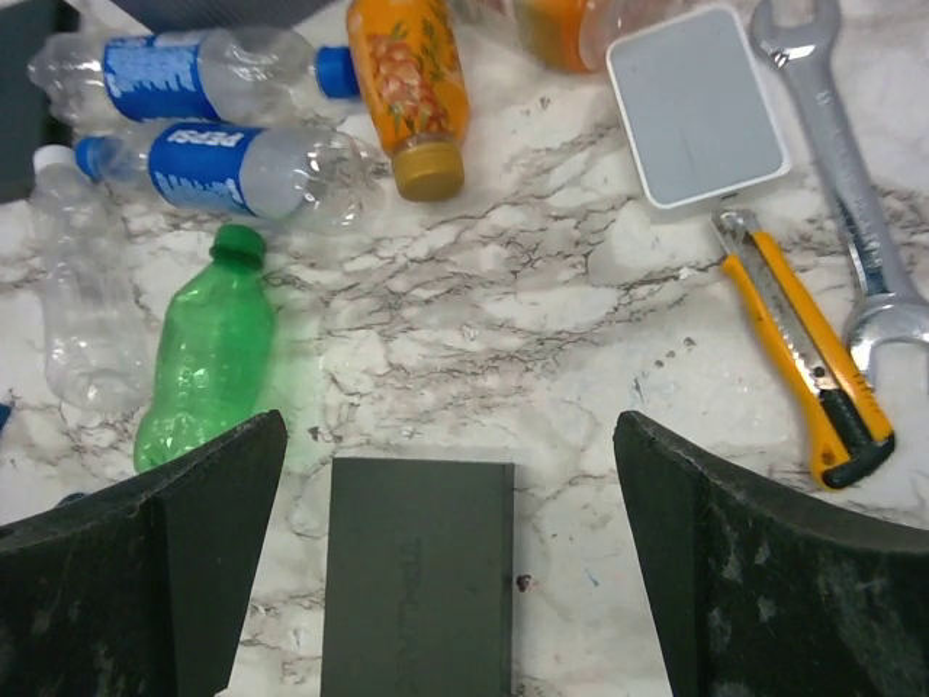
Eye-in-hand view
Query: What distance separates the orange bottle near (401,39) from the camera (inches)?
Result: ~11.9 inches
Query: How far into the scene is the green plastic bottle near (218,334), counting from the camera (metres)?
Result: ~0.321 metres
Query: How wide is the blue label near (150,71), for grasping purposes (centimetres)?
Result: ~5.0 centimetres
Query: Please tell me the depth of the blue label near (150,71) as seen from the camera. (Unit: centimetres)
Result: ~36.1 centimetres
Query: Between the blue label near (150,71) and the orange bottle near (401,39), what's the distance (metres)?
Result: ~0.178 metres
